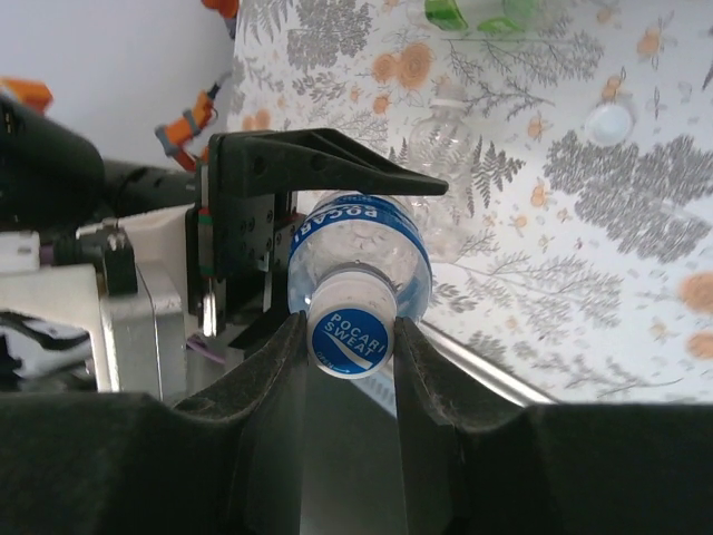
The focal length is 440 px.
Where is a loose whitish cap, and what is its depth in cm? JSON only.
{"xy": [612, 124], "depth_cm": 33.7}
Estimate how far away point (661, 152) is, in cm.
31.7
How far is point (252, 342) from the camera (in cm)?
20.3
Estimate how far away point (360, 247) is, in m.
0.174
